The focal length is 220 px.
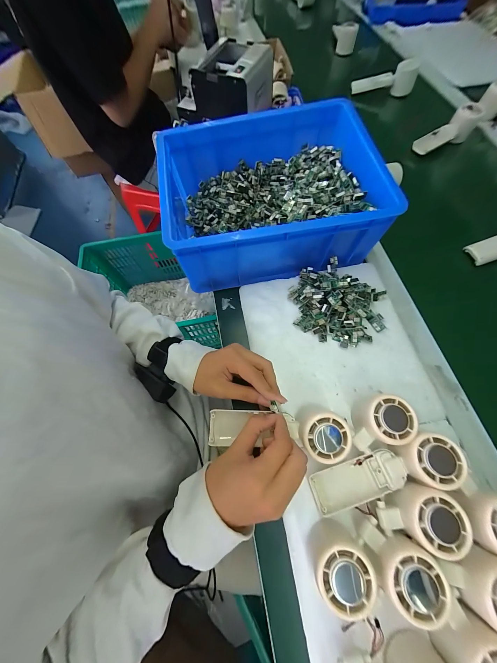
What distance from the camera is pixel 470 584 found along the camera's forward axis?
0.207m

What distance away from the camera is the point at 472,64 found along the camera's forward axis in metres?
0.764

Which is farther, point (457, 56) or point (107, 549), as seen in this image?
point (457, 56)

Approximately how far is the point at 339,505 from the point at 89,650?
267mm

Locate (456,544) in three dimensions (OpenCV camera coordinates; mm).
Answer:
(201, 205, 208)

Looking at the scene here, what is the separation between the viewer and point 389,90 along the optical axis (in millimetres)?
614

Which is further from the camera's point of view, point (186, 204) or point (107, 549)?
point (186, 204)

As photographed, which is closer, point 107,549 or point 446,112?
point 107,549

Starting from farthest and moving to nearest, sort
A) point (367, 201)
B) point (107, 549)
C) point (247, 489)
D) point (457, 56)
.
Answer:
point (457, 56) → point (367, 201) → point (107, 549) → point (247, 489)

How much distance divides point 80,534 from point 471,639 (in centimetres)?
36.2

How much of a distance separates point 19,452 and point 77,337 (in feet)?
0.347

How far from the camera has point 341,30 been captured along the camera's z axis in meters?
0.683

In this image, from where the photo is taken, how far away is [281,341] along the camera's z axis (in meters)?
0.350

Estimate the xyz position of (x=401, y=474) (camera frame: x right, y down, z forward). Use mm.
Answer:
(178, 166, 252)

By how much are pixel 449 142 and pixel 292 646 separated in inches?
36.76

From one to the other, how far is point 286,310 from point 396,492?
273 mm

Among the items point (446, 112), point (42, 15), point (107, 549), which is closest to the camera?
point (107, 549)

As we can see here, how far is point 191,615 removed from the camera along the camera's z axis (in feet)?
1.502

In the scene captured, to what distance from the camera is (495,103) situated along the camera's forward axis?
0.523 m

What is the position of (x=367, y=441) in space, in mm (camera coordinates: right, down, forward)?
(144, 133, 262)

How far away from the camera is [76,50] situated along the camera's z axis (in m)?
0.511

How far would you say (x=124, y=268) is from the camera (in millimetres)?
1018

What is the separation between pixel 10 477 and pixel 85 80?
2.894 ft
